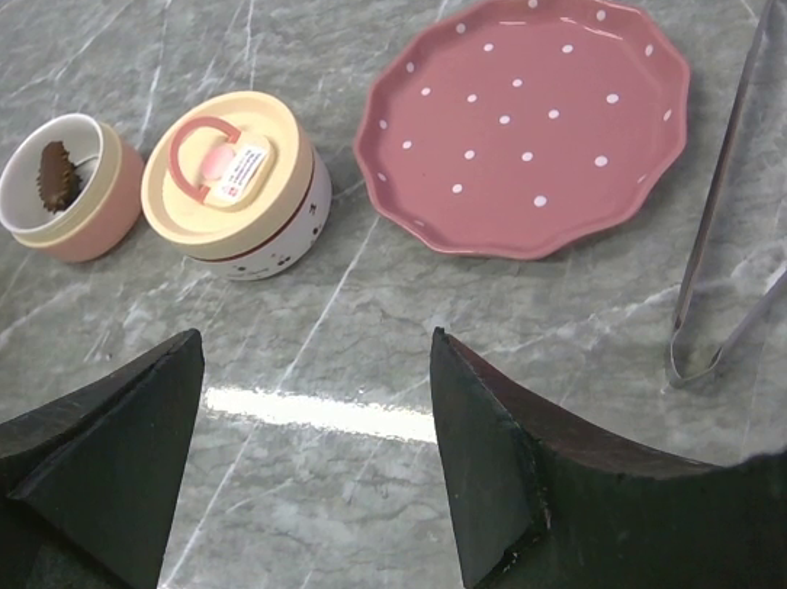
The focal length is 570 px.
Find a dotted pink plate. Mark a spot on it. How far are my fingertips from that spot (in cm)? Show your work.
Where the fingertips would meet: pixel (312, 345), depth ≈ 14.9 cm
Dotted pink plate: pixel (523, 125), depth ≈ 35.6 cm
Forward = object depth - fingertip depth = 35.6 - 14.9 = 20.7 cm
Right of the fingertips ≈ 12.4 cm
Down from the fingertips ≈ -11.1 cm
Total distance = sqrt(forward^2 + right^2 + down^2) = sqrt(20.7^2 + 12.4^2 + (-11.1)^2) = 26.6 cm
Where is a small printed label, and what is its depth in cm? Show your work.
Location: (250, 157)
Opposite edges: (223, 199), (257, 146)
Apparent size = sqrt((257 - 223)^2 + (199 - 146)^2) = 63 px
Real size ≈ 4.0 cm
Depth = focal length * real size / apparent size = 570 * 4.0 / 63 = 36.2 cm
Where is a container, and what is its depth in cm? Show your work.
Location: (237, 186)
Opposite edges: (166, 237), (310, 141)
Apparent size = sqrt((310 - 166)^2 + (237 - 141)^2) = 173 px
Real size ≈ 10.7 cm
Depth = focal length * real size / apparent size = 570 * 10.7 / 173 = 35.3 cm
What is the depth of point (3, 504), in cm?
6.2
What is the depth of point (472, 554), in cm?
10.0
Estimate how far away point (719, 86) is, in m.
0.329
